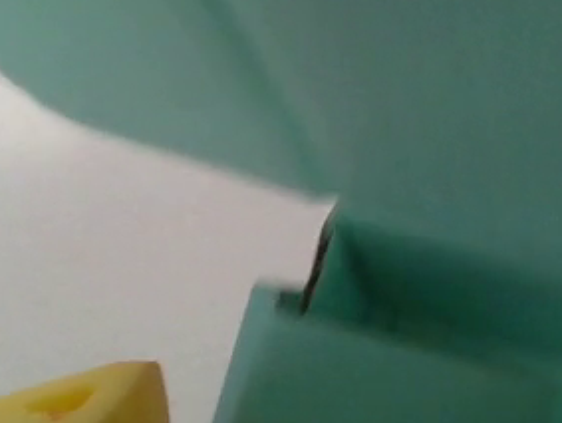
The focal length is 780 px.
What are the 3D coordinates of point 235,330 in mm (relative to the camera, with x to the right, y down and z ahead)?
(-10, 27, 190)

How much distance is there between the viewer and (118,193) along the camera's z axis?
0.199 m

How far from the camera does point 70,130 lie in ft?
0.667

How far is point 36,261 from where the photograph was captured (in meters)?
0.197

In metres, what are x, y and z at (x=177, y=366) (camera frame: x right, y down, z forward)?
(-0.023, 0.035, 0.190)

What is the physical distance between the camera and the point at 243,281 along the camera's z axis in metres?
0.192

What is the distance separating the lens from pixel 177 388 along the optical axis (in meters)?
0.189

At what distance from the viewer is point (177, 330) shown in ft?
0.628

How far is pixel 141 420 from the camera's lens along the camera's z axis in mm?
93

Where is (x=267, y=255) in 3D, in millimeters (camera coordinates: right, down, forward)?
(-3, 10, 193)

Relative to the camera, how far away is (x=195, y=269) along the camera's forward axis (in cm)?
19.4

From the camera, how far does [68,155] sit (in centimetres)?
20.2
